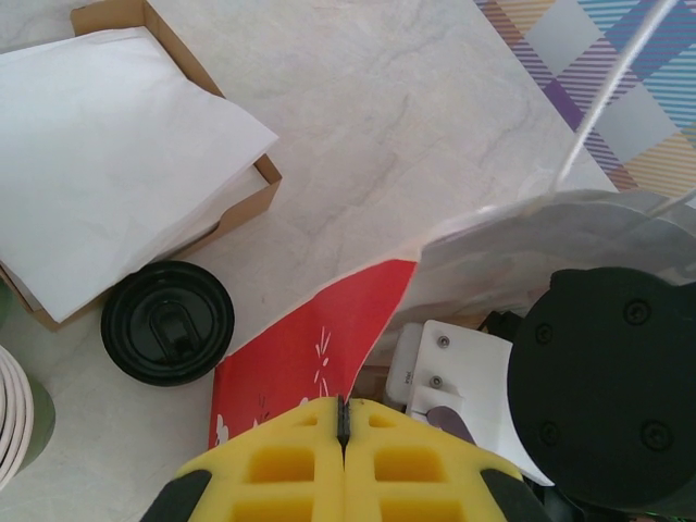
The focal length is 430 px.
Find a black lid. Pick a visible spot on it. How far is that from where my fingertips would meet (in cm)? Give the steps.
Where the fingertips would meet: pixel (345, 424), depth ~ 9.3 cm
Black lid: pixel (168, 315), depth ~ 32.6 cm
Ahead = object depth - fingertip depth = 32.6 - 9.3 = 23.3 cm
Right of the fingertips ~ -13.4 cm
Down from the fingertips ~ 0.6 cm
Straight-line distance = sqrt(ahead**2 + right**2 + down**2) = sqrt(23.3**2 + (-13.4)**2 + 0.6**2) = 26.9 cm
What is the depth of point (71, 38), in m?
0.397
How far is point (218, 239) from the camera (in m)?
0.384
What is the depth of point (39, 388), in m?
0.260
